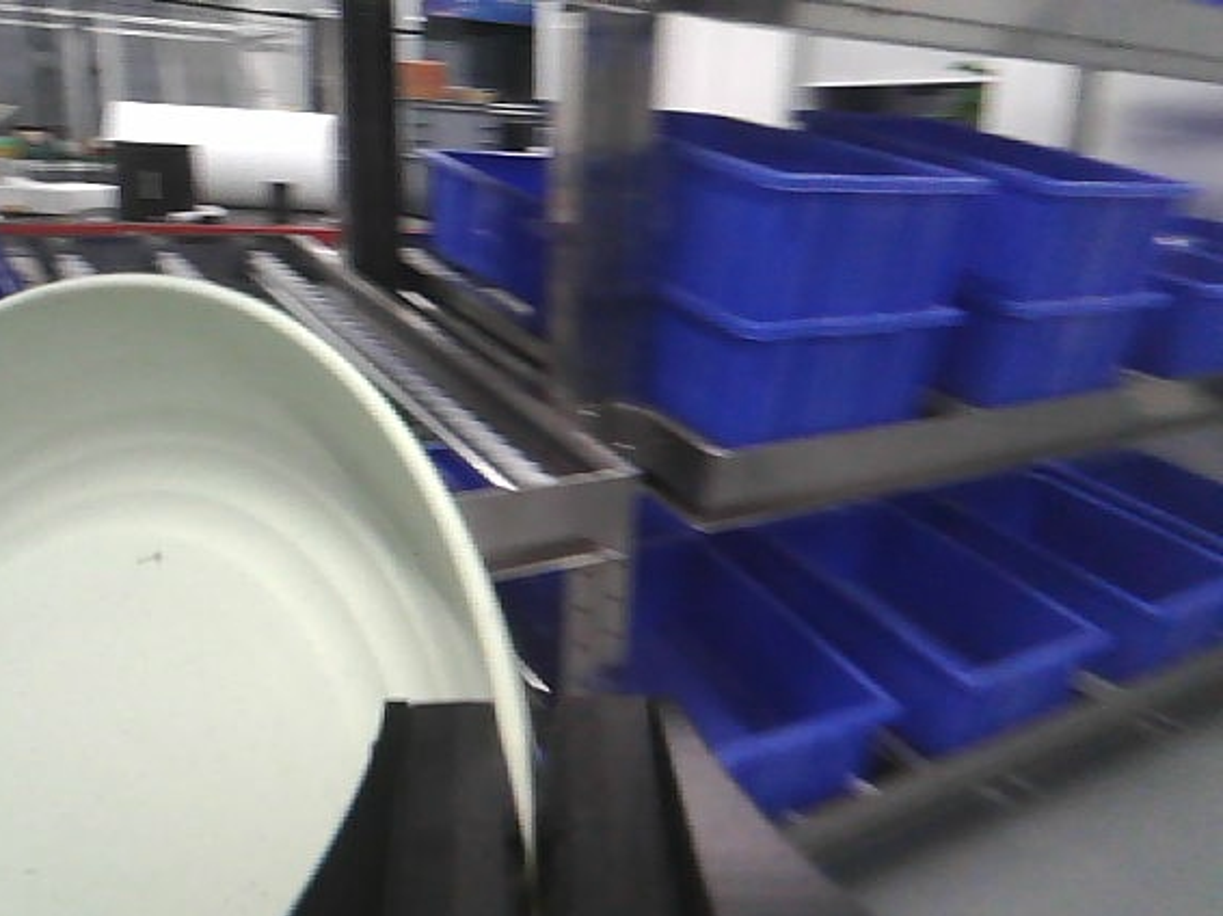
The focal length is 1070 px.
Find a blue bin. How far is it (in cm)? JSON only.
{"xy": [794, 225], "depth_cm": 108.0}
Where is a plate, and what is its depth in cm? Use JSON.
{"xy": [154, 556], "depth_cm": 18.4}
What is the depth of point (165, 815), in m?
0.17
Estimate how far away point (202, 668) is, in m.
0.18
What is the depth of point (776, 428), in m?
1.11
